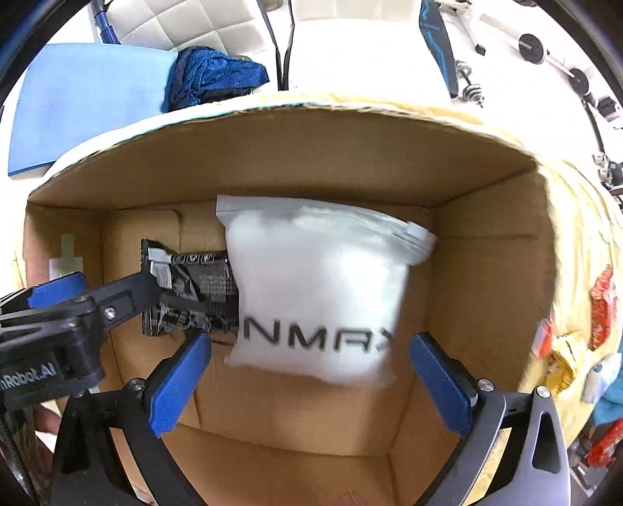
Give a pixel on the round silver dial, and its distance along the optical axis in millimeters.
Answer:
This photo doesn't show any round silver dial.
Do you have the dark blue bundled cloth in sight? Answer yes or no.
Answer:
Yes
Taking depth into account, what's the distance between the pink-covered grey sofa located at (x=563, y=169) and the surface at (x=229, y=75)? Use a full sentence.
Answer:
I don't see the pink-covered grey sofa anywhere in the frame.
